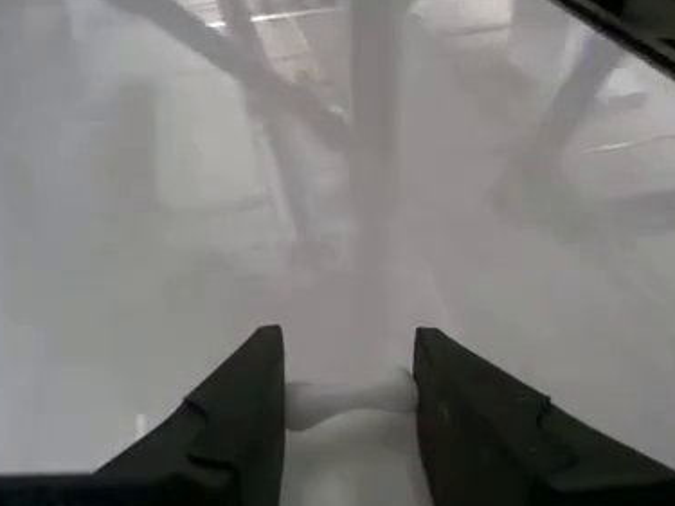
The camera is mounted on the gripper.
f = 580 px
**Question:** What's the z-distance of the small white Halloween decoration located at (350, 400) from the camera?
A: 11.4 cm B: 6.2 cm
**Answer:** A

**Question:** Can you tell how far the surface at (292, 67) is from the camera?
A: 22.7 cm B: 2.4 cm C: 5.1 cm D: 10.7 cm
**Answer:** A

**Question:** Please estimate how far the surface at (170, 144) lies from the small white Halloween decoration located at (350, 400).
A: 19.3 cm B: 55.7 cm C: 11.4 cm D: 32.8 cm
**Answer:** C

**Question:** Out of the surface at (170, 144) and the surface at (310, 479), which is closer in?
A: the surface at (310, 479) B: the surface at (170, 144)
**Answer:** A

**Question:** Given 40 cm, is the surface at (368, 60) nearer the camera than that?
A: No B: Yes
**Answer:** B

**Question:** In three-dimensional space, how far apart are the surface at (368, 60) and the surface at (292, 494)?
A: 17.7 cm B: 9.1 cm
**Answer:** A

